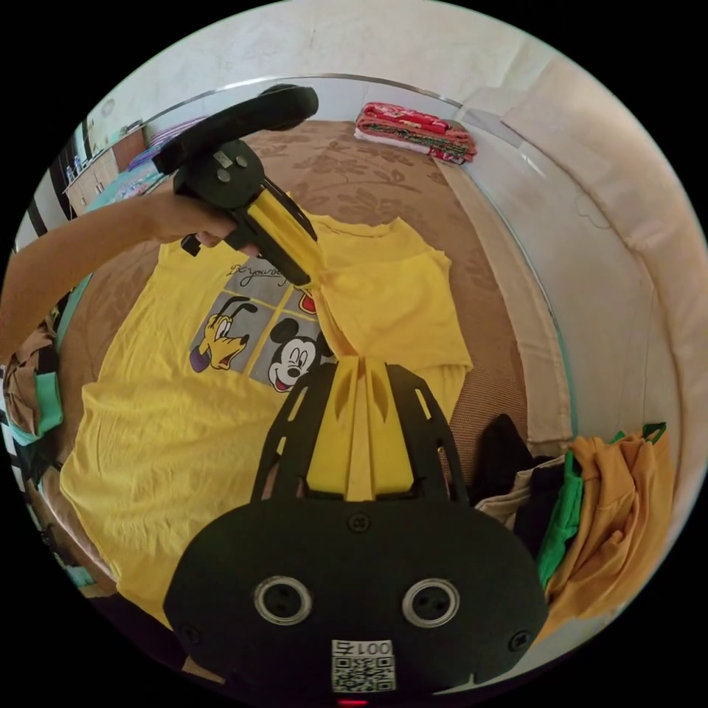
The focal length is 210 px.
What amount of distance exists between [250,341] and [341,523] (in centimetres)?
35.7

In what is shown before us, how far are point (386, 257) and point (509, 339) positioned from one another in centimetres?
36.2

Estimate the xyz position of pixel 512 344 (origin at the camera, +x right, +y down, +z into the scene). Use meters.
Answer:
(0.387, -0.036, 0.419)

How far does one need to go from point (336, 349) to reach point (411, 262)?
0.906ft

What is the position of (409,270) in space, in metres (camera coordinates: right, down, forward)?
(0.122, -0.200, 0.428)

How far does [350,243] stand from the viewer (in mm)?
461

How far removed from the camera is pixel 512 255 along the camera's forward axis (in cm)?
55.0

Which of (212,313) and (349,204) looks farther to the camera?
(349,204)

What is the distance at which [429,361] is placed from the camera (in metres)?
0.352

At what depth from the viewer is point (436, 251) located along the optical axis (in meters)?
0.458

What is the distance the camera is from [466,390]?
14.15 inches

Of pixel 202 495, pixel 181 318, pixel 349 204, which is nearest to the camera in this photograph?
pixel 202 495

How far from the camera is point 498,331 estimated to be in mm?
426

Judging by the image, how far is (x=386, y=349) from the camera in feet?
1.177

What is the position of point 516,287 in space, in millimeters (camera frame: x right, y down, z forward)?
(491, -219, 492)

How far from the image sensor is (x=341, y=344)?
0.353 m

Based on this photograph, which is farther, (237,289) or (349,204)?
(349,204)

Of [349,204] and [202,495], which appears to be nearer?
[202,495]

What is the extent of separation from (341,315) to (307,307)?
0.070 metres

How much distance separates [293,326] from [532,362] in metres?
0.566

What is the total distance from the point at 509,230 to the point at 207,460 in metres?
1.178

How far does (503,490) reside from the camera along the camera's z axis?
26.2cm

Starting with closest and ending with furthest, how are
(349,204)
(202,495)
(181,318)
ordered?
(202,495) < (181,318) < (349,204)
